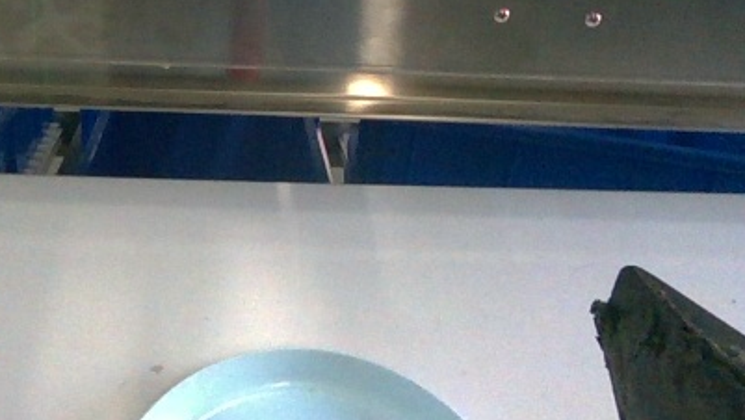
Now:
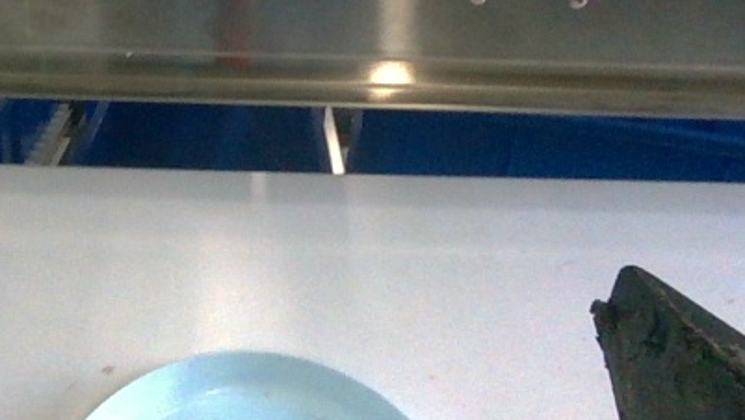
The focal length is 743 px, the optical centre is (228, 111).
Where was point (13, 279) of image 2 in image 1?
[55, 284]
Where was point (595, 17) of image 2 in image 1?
[607, 36]
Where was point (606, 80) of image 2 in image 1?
[615, 95]
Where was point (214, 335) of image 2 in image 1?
[255, 335]
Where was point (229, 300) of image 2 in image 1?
[266, 302]
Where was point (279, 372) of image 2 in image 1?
[324, 368]
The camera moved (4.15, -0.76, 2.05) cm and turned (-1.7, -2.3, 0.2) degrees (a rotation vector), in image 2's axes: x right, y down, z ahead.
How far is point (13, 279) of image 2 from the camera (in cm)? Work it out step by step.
In image 1: (55, 284)
Lens distortion: small
Without the rotation = (55, 284) rotated by (1.7, 2.3, -0.2) degrees = (88, 260)
Disparity in x = 88 - 13 = 75 px
Pixels from centre = 88 - 228 = -140 px
Depth = (focal length * move right - pixels from centre * move ahead) / disparity = (743 * 4.15 - (-140) * 2.05) / 75 = (3083.45 - (-287)) / 75 = 3370.45 / 75 = 44.9 cm
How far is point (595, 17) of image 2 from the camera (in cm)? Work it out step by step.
In image 1: (607, 36)
Lens distortion: small
Without the rotation = (607, 36) rotated by (1.7, 2.3, -0.2) degrees = (647, 10)
Disparity in x = 647 - 595 = 52 px
Pixels from centre = 647 - 228 = 419 px
Depth = (focal length * move right - pixels from centre * move ahead) / disparity = (743 * 4.15 - 419 * 2.05) / 52 = (3083.45 - 858.95) / 52 = 2224.5 / 52 = 42.8 cm
